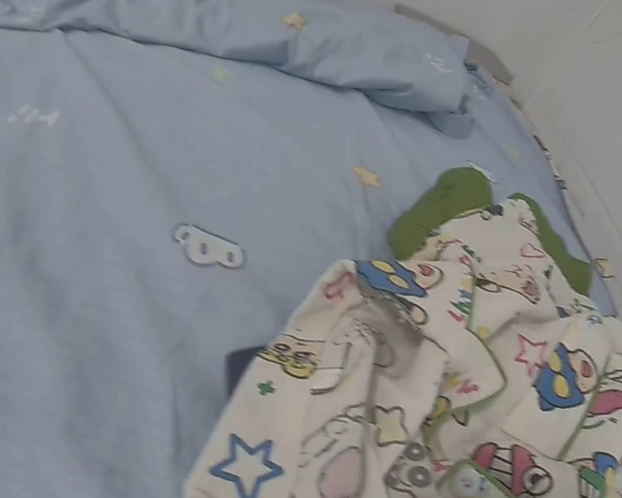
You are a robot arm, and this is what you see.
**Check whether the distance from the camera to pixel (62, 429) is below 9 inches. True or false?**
true

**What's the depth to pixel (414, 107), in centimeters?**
about 52.6 centimeters

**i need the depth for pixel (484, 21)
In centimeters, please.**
about 126.5 centimeters

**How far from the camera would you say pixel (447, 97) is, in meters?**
about 0.521 meters

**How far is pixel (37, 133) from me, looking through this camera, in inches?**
about 11.3 inches

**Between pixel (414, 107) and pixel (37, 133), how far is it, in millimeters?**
about 459 millimeters

